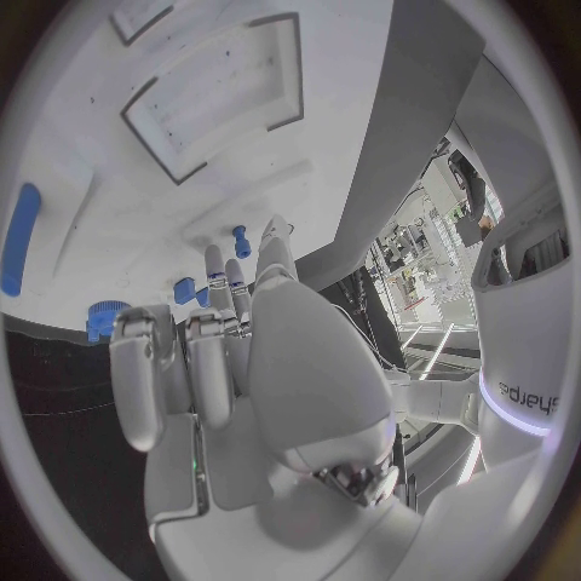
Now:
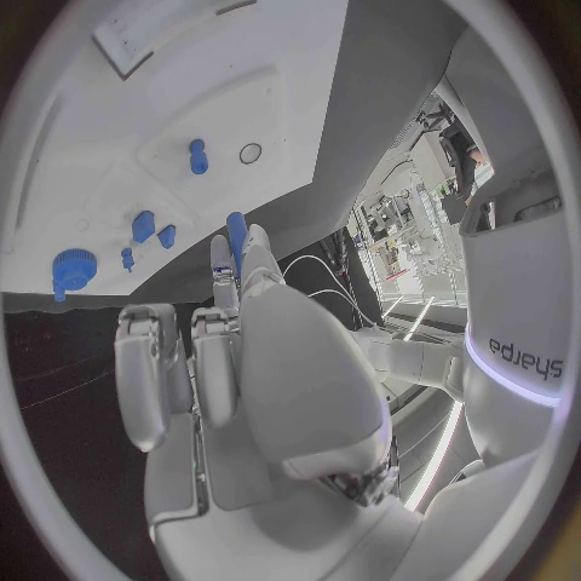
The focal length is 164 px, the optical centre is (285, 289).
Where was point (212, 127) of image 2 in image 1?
[253, 215]
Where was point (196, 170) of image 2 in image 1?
[240, 256]
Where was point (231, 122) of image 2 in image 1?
[269, 210]
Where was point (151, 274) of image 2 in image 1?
[183, 320]
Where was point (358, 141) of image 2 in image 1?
[376, 202]
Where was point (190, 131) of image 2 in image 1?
[234, 219]
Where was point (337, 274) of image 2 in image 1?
[355, 313]
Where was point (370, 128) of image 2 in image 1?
[387, 190]
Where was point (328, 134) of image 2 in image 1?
[350, 204]
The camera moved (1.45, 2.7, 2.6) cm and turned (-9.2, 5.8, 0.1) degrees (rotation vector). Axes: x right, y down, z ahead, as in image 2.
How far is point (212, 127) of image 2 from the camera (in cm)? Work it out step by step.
In image 1: (253, 215)
Lens distortion: too large to triangulate
Estimated depth ≈ 9.2 cm
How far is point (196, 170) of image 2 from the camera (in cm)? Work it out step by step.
In image 1: (240, 256)
Lens distortion: too large to triangulate
Estimated depth ≈ 9.7 cm
